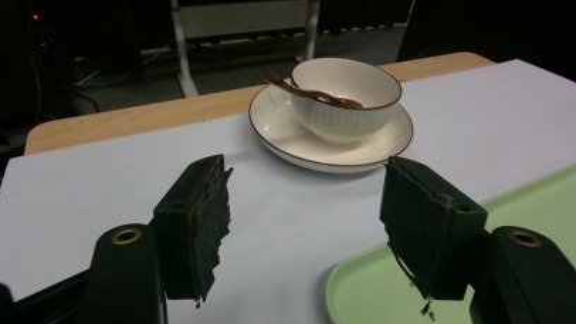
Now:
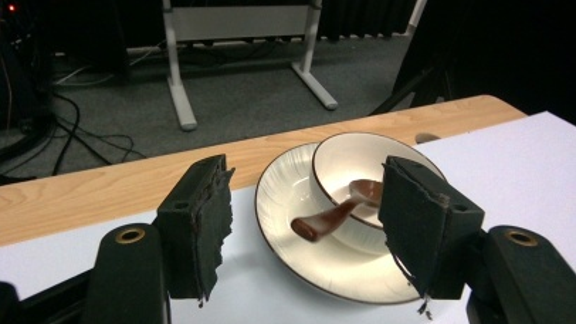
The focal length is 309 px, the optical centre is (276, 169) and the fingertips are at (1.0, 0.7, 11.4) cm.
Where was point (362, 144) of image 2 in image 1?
[347, 70]
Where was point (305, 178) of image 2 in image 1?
[290, 101]
